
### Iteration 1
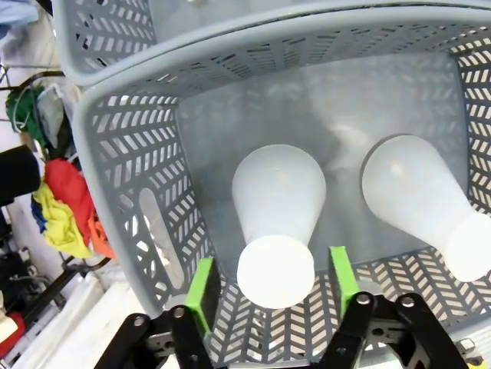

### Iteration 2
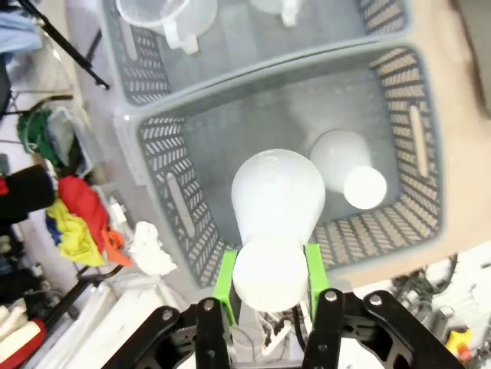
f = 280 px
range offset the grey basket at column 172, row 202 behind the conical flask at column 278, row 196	13.7 cm
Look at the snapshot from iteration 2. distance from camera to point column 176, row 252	30.6 cm
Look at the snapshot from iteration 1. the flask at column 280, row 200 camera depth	17.3 cm
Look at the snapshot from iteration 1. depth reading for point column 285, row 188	18.6 cm
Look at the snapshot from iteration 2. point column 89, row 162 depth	129.2 cm
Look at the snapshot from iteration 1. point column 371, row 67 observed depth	21.1 cm
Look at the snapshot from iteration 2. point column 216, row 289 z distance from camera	12.2 cm
